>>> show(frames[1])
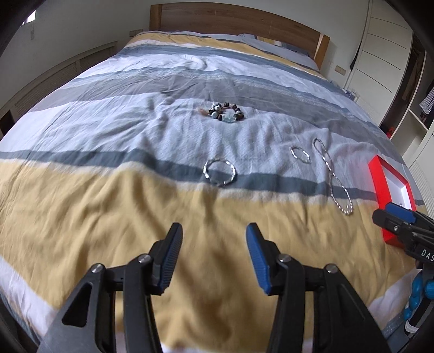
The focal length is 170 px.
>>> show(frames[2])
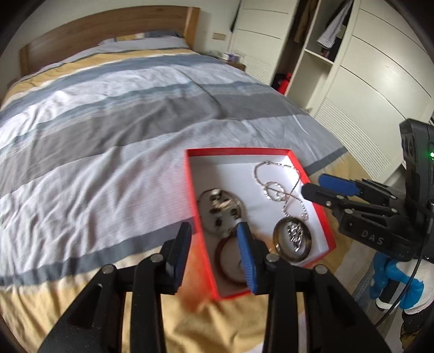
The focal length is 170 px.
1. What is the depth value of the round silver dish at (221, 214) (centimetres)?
23.4 cm
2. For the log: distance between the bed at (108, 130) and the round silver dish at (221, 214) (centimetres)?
29.4 cm
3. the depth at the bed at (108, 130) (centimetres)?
29.4 cm
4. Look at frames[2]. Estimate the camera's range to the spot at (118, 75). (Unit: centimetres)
51.4 cm
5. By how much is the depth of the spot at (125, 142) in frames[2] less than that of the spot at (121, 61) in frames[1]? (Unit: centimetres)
27.4 cm
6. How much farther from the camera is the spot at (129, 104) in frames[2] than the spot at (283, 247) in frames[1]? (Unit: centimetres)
21.9 cm
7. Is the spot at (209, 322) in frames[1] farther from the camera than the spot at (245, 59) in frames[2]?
No
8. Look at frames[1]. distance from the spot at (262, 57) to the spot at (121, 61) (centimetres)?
89.4 cm
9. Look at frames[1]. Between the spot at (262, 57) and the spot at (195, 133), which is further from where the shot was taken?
The spot at (262, 57)
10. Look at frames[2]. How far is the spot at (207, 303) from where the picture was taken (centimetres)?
15.6 cm
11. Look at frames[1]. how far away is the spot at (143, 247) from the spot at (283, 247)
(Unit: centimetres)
13.2 cm
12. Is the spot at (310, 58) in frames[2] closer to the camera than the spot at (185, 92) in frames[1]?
No
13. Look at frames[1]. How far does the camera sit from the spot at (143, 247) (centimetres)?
13.0 cm
